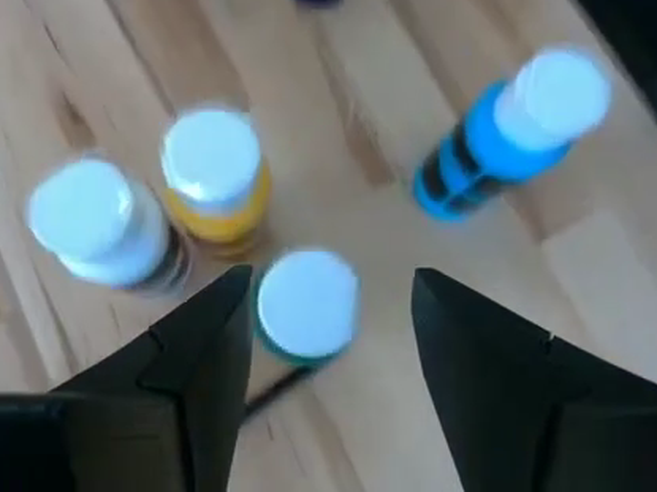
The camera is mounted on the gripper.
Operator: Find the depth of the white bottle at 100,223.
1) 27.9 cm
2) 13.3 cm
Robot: 2
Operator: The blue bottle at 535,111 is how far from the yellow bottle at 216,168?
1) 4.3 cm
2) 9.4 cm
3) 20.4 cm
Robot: 2
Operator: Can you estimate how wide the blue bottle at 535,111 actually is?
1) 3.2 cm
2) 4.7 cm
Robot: 1
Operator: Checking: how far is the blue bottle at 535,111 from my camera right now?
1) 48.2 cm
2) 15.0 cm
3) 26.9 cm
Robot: 2
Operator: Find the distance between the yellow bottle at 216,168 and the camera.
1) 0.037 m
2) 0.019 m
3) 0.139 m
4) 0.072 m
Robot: 3
